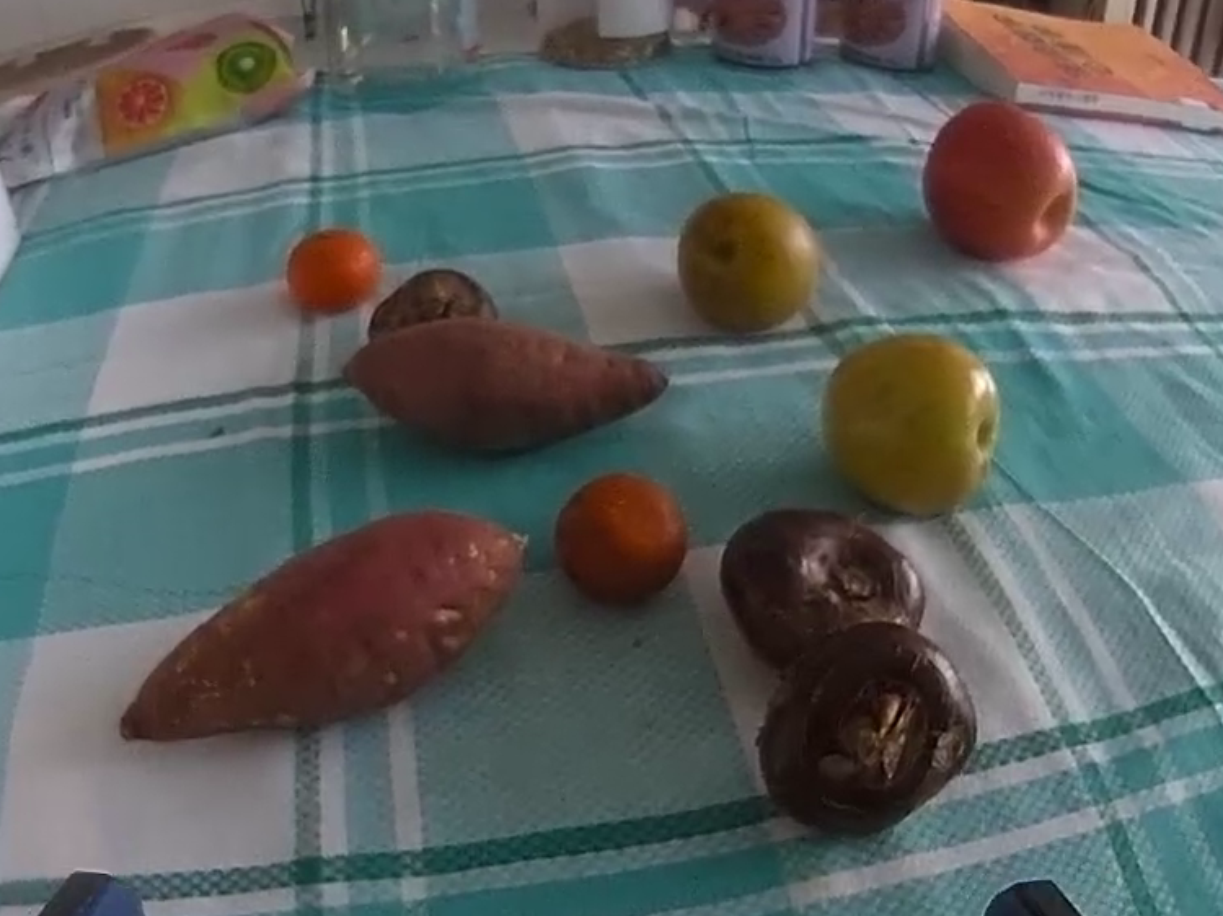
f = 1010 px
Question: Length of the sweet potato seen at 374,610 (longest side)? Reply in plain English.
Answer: In the real world, the longest dimension of the sweet potato seen at 374,610 is about 10.2cm.

